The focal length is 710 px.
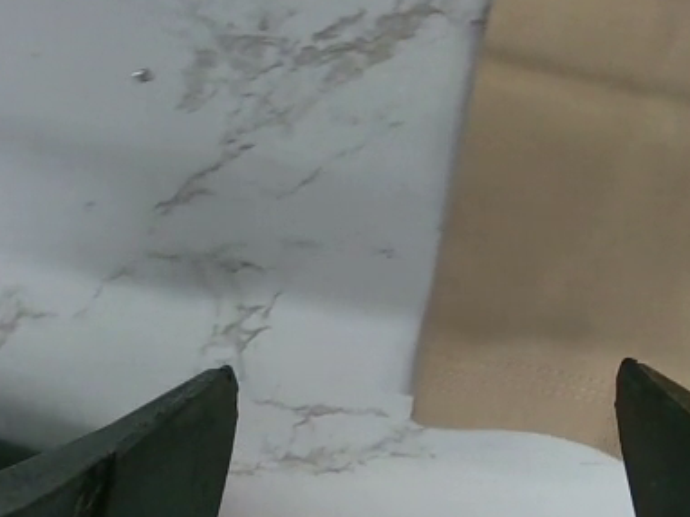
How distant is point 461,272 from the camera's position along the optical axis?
16.0 cm

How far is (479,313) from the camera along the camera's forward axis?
166mm

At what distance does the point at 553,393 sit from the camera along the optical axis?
0.572 ft

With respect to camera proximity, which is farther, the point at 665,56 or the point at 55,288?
the point at 55,288

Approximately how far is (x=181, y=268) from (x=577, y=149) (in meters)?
0.099

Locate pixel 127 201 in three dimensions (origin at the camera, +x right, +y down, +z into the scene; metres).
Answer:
(-0.050, -0.013, 0.172)

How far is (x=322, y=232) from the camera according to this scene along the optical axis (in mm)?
163

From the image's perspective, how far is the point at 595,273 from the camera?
15.2 cm

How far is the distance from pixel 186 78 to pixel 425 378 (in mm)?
91

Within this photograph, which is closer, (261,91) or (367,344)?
(261,91)

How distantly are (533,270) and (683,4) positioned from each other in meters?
0.062

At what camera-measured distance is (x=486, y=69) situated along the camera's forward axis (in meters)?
0.133

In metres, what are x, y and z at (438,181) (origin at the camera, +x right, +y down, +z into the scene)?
(0.020, -0.016, 0.149)

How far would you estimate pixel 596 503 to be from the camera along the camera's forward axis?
194 millimetres

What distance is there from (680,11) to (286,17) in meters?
0.071

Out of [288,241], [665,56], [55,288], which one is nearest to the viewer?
[665,56]

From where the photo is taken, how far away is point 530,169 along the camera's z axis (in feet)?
0.466

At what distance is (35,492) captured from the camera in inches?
3.36

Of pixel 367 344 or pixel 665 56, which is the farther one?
pixel 367 344

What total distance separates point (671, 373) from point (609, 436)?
0.087ft

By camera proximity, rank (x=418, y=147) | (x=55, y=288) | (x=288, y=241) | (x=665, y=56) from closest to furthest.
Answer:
(x=665, y=56), (x=418, y=147), (x=288, y=241), (x=55, y=288)

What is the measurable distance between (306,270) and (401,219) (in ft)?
0.093

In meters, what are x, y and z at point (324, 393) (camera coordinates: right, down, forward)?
(-0.005, 0.037, 0.193)
